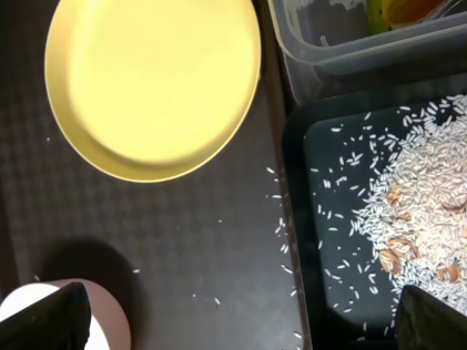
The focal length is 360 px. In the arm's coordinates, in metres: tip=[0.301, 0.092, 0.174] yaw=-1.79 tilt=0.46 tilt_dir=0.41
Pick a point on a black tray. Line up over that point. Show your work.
Black tray: at (332, 208)
Spot straight below the gripper: (307, 219)
Gap right in the picture ≈ 0.017 m
Gap up in the picture ≈ 0.008 m
Picture right, in the arm's axes = (cos(yaw), sin(yaw)) = (cos(-1.79), sin(-1.79)) = (-0.217, -0.976)
Picture up, in the arm's axes = (-sin(yaw), cos(yaw)) = (0.976, -0.217)
Move = gap right × picture right + gap up × picture up = 0.017 × (-0.217, -0.976) + 0.008 × (0.976, -0.217) = (0.004, -0.018) m
Target = tip + move = (0.301, 0.092) + (0.004, -0.018) = (0.305, 0.074) m
Length of the move = √(0.004² + (-0.018)²) = 0.018 m
Lined up to begin with (within 0.02 m)? 0.018 < 0.02, so yes
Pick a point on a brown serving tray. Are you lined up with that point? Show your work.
Brown serving tray: at (198, 253)
Spot straight below the gripper: (307, 219)
Gap right in the picture ≈ -0.089 m
Gap up in the picture ≈ -0.033 m
Picture right, in the arm's axes = (cos(yaw), sin(yaw)) = (cos(-1.79), sin(-1.79)) = (-0.217, -0.976)
Picture up, in the arm's axes = (-sin(yaw), cos(yaw)) = (0.976, -0.217)
Move = gap right × picture right + gap up × picture up = -0.089 × (-0.217, -0.976) + (-0.033) × (0.976, -0.217) = (-0.013, 0.094) m
Target = tip + move = (0.301, 0.092) + (-0.013, 0.094) = (0.288, 0.186) m
Length of the move = √((-0.013)² + 0.094²) = 0.095 m
Lined up (within 0.02 m)? 0.095 ≥ 0.02, so no
